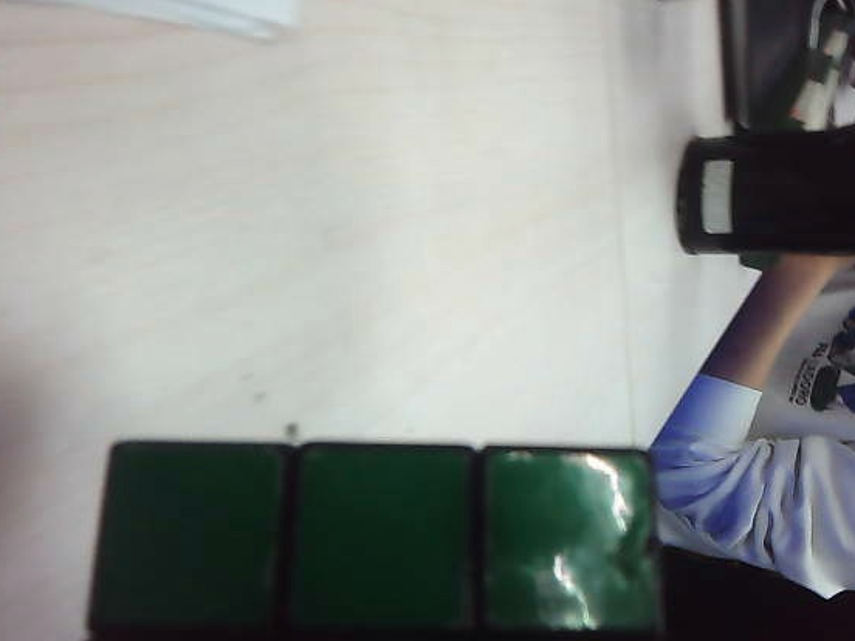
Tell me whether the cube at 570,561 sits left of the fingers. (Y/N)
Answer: N
